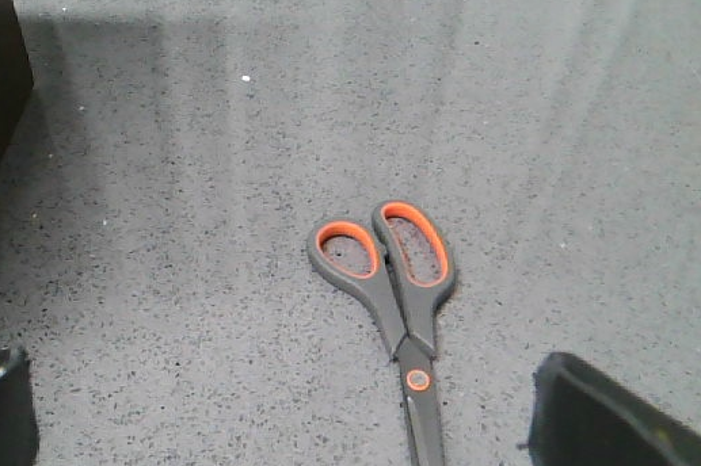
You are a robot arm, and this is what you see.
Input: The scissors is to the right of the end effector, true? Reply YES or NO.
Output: YES
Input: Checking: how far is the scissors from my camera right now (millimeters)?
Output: 342 millimetres
